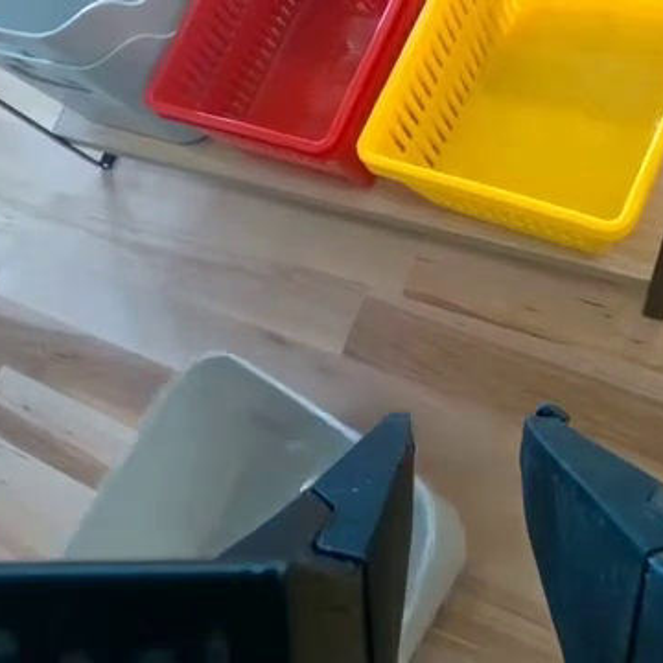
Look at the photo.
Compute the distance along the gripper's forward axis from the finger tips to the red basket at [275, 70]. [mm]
277
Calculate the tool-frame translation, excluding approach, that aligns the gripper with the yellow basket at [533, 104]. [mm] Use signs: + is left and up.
-47, 59
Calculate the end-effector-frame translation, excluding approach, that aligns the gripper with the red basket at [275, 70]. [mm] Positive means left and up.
92, 77
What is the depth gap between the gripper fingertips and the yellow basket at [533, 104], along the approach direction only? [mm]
224
